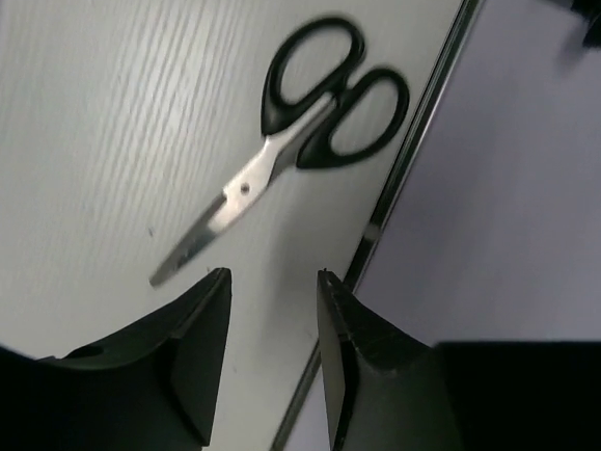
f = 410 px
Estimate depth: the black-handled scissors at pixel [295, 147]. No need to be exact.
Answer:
19 cm
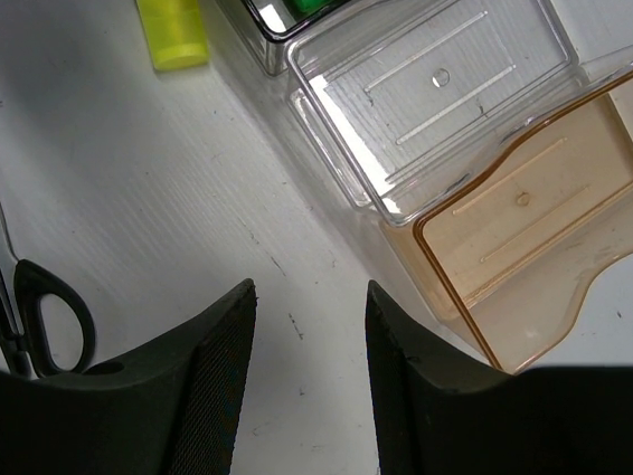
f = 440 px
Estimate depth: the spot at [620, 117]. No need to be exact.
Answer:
25 cm
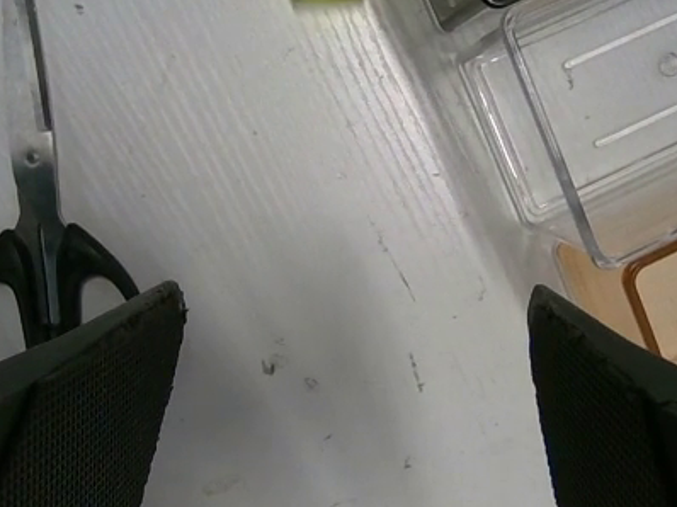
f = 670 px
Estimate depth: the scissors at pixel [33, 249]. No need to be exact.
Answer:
24 cm
